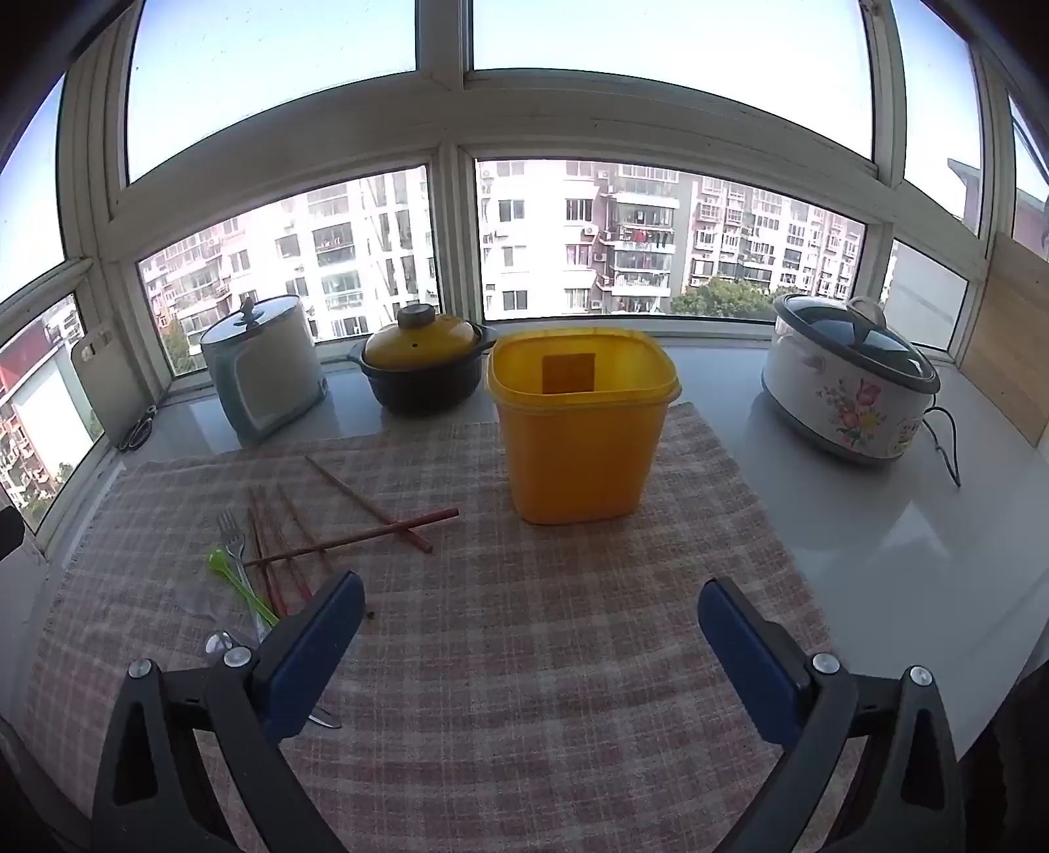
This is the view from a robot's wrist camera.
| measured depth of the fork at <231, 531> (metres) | 0.34 |
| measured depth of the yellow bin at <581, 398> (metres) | 0.26 |
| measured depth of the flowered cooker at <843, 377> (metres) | 0.35 |
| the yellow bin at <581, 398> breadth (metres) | 0.12 |
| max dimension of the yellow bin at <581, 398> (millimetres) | 170 |
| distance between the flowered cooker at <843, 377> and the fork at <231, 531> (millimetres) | 700 |
